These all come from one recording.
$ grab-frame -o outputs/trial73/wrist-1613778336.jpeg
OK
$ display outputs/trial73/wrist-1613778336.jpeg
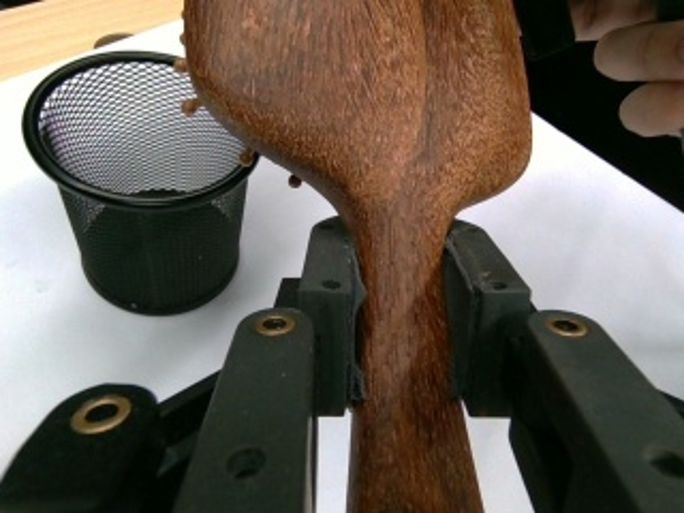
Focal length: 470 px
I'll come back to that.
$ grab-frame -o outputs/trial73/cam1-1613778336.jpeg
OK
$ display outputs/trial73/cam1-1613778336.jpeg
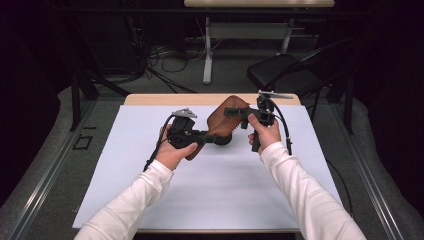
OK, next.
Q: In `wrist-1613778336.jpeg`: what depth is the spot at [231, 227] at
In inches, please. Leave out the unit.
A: 9.0
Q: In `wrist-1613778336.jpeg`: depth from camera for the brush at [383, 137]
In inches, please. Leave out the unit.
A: 3.0
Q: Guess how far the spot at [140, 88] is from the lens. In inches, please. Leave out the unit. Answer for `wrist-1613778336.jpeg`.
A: 8.7
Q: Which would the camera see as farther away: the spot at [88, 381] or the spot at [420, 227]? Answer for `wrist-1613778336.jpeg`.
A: spot at [88, 381]
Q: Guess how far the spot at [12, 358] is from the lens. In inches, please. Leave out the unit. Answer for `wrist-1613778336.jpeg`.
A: 8.8
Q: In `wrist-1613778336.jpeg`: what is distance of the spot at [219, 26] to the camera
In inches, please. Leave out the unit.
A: 3.0
